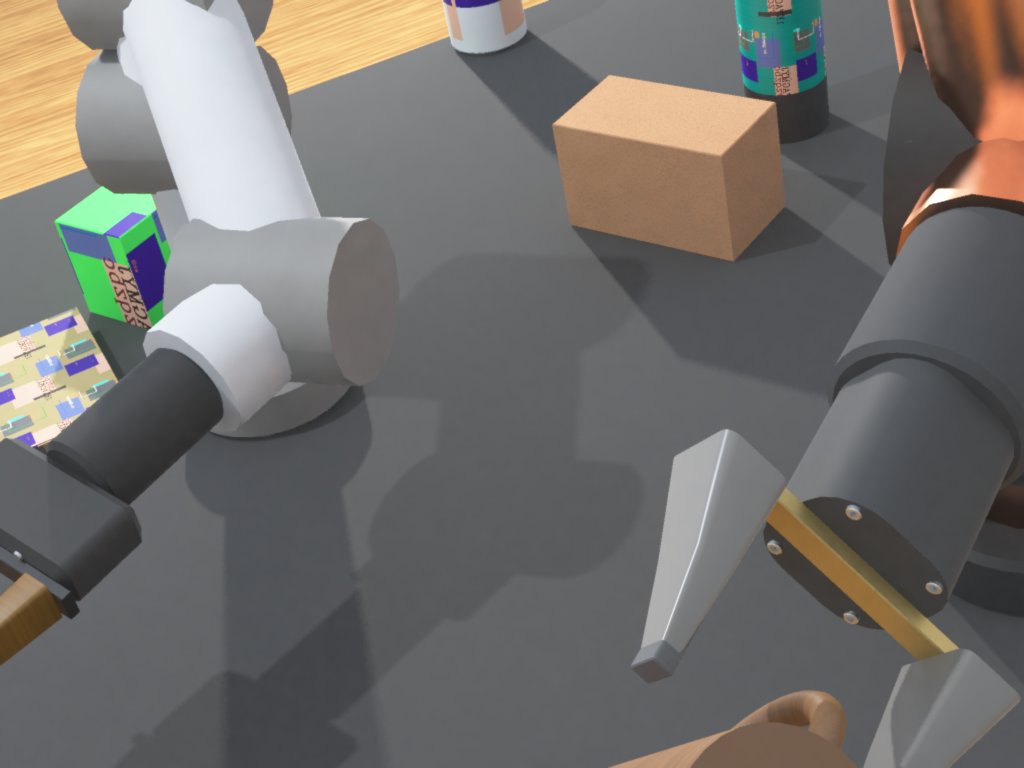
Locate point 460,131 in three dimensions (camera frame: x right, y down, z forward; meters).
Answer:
(-0.041, -0.199, 1.342)

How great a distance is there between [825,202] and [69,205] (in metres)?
0.601

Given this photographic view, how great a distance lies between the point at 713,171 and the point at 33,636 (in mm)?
538

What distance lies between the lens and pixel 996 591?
0.836 m

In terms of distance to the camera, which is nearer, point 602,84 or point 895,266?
point 895,266

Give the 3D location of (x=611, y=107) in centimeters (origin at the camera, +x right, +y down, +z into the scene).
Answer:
(6.8, -18.8, 115.8)

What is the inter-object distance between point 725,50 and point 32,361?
60.1 cm

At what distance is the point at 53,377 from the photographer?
3.681 feet

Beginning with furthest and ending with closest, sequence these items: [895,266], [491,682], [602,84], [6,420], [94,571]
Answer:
[602,84] → [6,420] → [491,682] → [94,571] → [895,266]

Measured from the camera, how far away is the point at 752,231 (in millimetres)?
1142

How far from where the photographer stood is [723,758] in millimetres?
418

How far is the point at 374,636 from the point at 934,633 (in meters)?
0.446

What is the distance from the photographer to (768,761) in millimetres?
424

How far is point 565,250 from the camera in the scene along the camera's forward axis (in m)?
1.179

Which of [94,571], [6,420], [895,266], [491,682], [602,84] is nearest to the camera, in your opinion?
[895,266]

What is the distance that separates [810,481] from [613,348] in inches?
22.17

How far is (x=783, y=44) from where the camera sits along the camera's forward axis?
3.909 feet

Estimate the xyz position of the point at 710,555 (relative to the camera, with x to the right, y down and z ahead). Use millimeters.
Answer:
(56, 48, 480)

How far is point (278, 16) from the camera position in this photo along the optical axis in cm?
329.2

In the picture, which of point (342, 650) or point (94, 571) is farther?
point (342, 650)

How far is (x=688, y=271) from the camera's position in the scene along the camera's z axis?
113.2cm

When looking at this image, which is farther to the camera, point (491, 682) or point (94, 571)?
point (491, 682)

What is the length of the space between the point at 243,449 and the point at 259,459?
0.017 metres
